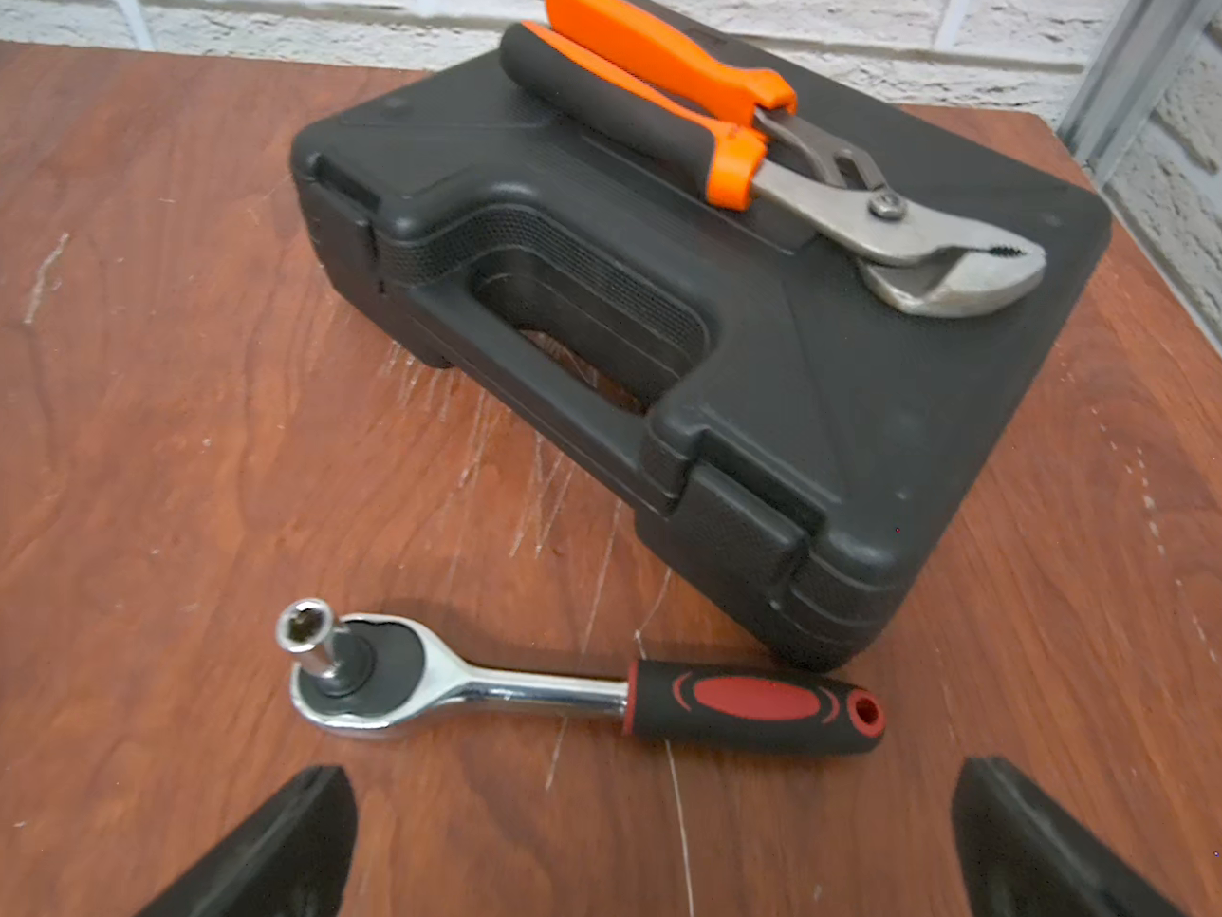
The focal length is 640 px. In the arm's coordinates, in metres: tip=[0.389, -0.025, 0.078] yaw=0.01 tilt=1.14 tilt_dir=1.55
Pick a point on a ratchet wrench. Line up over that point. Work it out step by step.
Ratchet wrench: pixel (527, 693)
Going straight down, the gripper lands at: (643, 868)
Error right in the image ≈ -0.030 m
Error up in the image ≈ 0.032 m
Image right, in the arm's axes = (cos(yaw), sin(yaw)) = (cos(0.01), sin(0.01)) = (1.000, 0.010)
Image up, in the arm's axes = (-sin(yaw), cos(yaw)) = (-0.010, 1.000)
Move = error right * image right + error up * image up = -0.030 * (1.000, 0.010) + 0.032 * (-0.010, 1.000) = (-0.030, 0.032) m
New position = tip + move = (0.389, -0.025) + (-0.030, 0.032) = (0.359, 0.007) m
Length of the move = sqrt((-0.030)^2 + 0.032^2) = 0.044 m
Lined up already (within 0.02 m)? 0.044 >= 0.02, so no
